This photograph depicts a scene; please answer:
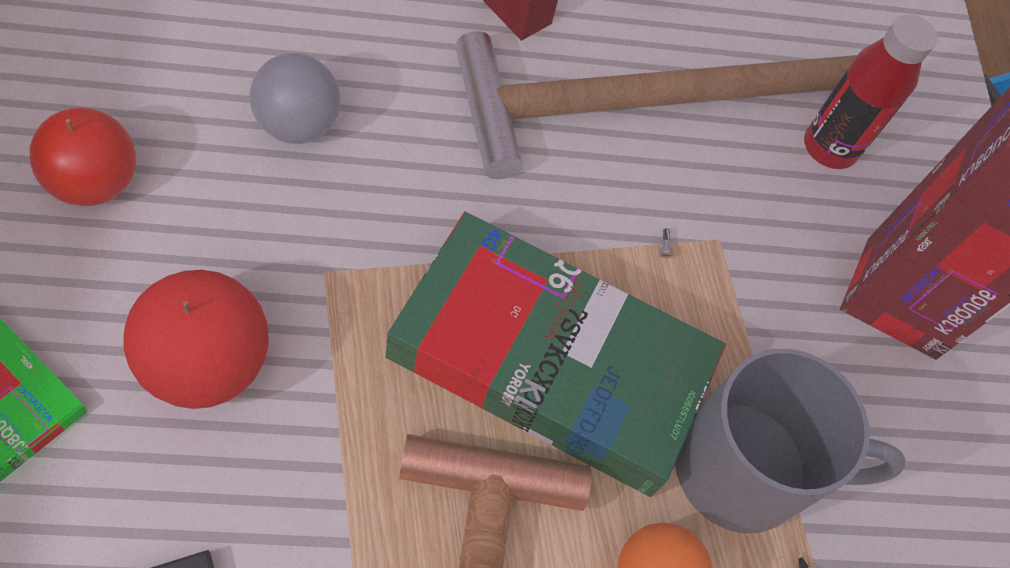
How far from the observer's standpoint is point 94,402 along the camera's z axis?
589mm

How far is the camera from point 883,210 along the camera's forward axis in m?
0.731

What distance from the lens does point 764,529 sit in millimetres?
601

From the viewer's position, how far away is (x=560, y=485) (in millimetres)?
578

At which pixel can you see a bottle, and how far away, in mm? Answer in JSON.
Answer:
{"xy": [869, 93], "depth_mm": 669}

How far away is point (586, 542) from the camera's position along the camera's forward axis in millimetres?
591

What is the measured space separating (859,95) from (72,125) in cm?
50.7

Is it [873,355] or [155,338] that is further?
[873,355]

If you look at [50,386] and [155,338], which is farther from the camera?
[50,386]

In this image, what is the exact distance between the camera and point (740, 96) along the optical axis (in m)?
0.747

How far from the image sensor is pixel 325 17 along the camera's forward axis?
0.742 m

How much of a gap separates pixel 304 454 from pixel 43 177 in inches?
9.13

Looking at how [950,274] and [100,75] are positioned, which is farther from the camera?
[100,75]

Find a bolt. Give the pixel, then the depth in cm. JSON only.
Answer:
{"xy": [666, 244], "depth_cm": 68.4}

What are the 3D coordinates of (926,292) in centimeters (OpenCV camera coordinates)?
(26.6, 0.5, 62.9)

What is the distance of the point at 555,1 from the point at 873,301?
1.033 ft

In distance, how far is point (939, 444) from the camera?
652 mm

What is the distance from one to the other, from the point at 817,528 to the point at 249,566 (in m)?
0.340

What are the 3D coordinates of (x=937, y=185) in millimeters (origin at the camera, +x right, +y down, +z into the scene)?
(262, -59, 604)
